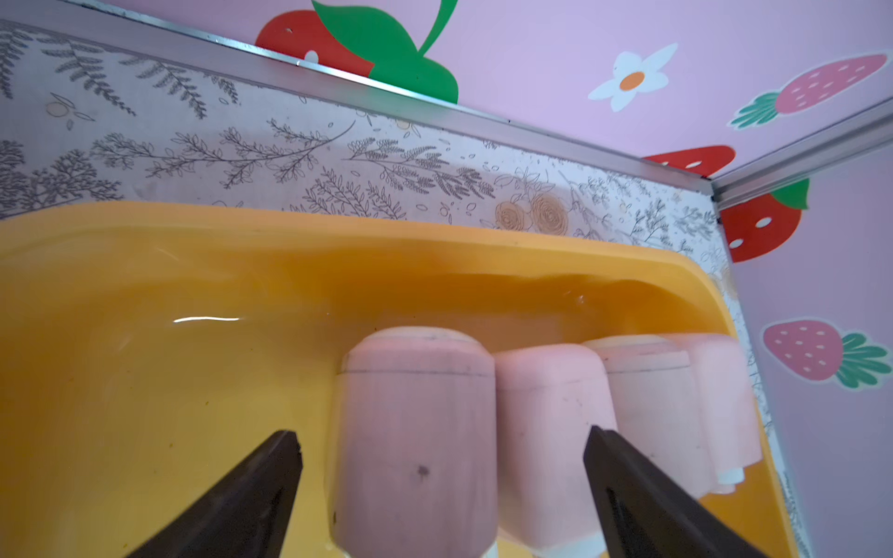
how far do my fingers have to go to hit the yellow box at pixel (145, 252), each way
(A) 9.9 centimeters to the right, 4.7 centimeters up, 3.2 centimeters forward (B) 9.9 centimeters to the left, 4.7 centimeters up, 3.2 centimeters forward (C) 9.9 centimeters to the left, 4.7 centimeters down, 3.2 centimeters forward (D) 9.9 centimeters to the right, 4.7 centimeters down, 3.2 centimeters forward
B
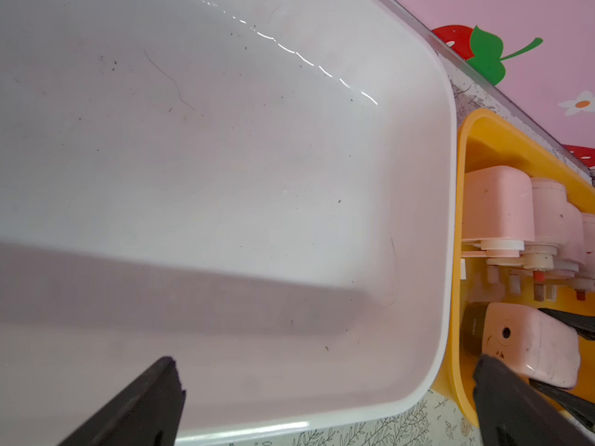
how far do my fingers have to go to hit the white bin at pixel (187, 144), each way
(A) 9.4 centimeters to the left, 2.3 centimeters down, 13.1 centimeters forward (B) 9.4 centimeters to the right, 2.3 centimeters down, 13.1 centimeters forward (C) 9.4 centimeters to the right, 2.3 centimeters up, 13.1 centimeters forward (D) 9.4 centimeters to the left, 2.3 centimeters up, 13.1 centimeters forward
D
